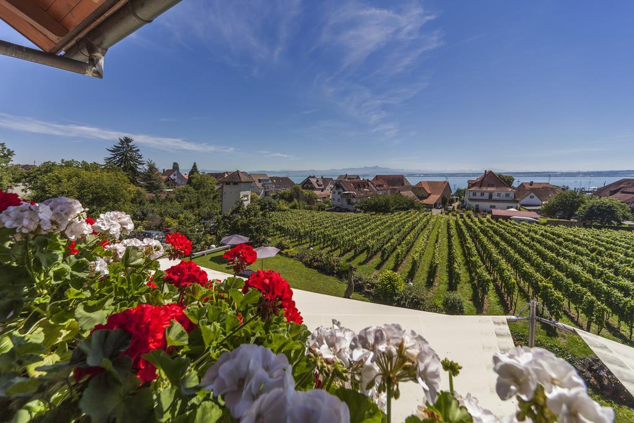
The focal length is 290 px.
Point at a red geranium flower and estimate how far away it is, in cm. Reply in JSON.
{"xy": [142, 335], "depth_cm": 29.9}
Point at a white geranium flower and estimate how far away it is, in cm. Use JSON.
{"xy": [247, 376], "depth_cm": 28.9}
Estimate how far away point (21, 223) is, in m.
0.343
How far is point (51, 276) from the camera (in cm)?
35.0
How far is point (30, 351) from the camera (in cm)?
31.0
